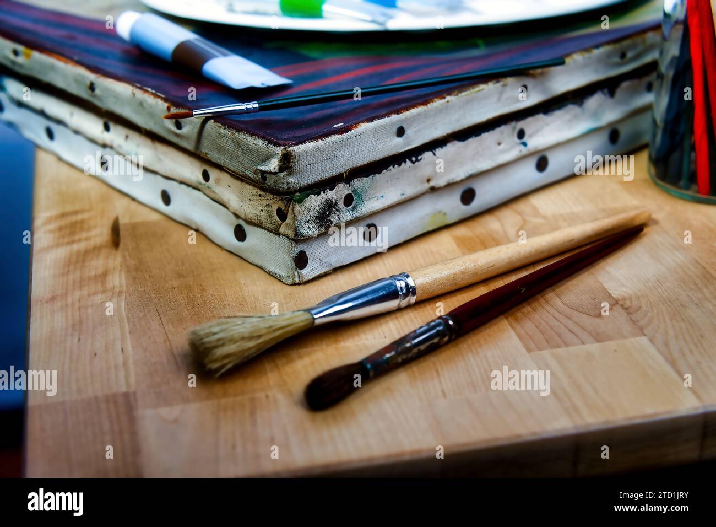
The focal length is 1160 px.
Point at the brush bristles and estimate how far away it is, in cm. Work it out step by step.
Pixel: (243, 337)
Endpoints: (193, 351), (312, 318)
Span in the image = √((312 - 193)² + (351 - 318)²) = 123 px
True span ≈ 5.6 cm
Depth = focal length · true span / span in the image = 1160 · 5.6 / 123 = 52.8 cm
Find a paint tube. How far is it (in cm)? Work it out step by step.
Pixel: (193, 50)
Endpoints: (117, 19), (288, 82)
Span in the image = √((288 - 117)² + (82 - 19)²) = 182 px
True span ≈ 10.3 cm
Depth = focal length · true span / span in the image = 1160 · 10.3 / 182 = 65.6 cm
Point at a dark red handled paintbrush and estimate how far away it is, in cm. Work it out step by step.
Pixel: (455, 324)
Endpoints: (305, 398), (641, 226)
Span in the image = √((641 - 305)² + (398 - 226)²) = 377 px
True span ≈ 17.6 cm
Depth = focal length · true span / span in the image = 1160 · 17.6 / 377 = 54.2 cm
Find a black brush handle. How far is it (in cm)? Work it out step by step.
Pixel: (407, 85)
Endpoints: (258, 107), (563, 62)
Span in the image = √((563 - 258)² + (107 - 62)²) = 308 px
True span ≈ 16.1 cm
Depth = focal length · true span / span in the image = 1160 · 16.1 / 308 = 60.6 cm
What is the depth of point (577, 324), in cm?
55.9
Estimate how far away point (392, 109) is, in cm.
59.5
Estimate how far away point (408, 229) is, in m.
0.63
